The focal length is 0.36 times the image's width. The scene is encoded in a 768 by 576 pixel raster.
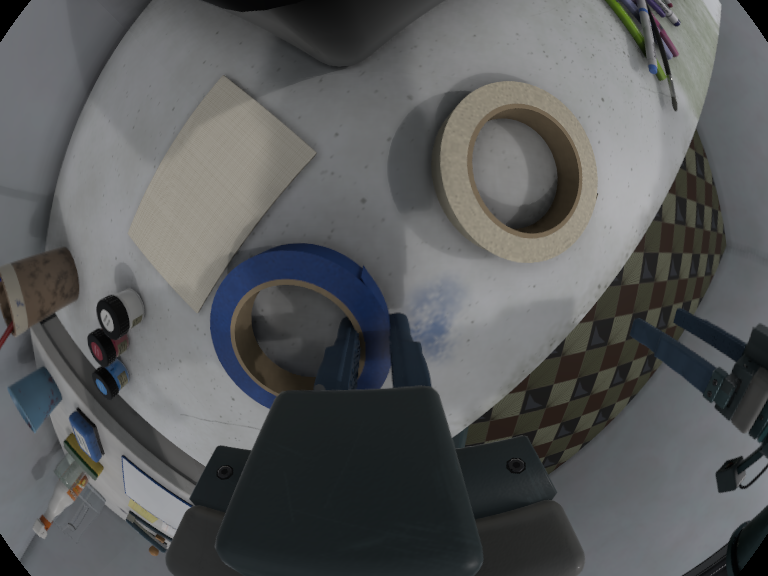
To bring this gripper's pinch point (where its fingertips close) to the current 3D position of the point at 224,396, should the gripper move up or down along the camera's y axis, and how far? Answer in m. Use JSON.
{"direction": "down", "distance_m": 0.075}

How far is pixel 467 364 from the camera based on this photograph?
0.200 metres

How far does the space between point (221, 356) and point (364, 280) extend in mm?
105

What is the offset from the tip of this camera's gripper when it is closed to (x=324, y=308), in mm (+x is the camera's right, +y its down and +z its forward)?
(-35, -10, 16)

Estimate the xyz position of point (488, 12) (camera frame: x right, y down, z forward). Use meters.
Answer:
(0.076, -0.201, 0.117)

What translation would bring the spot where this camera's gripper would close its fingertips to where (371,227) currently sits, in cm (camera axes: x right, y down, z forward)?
(-0.2, -6.1, 0.0)

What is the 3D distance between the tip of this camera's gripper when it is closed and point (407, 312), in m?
0.029

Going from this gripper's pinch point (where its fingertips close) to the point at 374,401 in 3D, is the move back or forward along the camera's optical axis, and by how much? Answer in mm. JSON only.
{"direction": "back", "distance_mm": 122}

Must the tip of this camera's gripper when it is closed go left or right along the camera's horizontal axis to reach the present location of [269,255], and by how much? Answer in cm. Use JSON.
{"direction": "left", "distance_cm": 5.3}

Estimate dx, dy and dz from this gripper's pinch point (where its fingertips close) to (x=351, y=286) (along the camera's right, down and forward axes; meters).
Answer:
(-0.011, -0.025, -0.030)

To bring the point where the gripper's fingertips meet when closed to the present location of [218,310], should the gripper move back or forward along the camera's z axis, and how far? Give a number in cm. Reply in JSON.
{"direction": "back", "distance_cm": 2.7}

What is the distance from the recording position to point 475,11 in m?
0.117

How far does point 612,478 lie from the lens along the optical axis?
1028mm

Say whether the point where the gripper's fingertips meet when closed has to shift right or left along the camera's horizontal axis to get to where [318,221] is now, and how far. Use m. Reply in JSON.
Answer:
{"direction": "left", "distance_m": 0.035}

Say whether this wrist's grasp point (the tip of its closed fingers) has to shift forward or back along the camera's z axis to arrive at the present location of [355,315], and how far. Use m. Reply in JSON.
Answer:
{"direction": "back", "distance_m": 0.025}

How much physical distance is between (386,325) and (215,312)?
0.330 ft

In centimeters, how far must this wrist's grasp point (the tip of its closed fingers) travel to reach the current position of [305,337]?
5.7

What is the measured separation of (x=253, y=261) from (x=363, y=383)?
0.305ft

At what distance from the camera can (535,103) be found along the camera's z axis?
12.0cm

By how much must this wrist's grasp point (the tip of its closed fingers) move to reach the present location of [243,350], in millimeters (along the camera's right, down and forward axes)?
(-83, 16, -12)
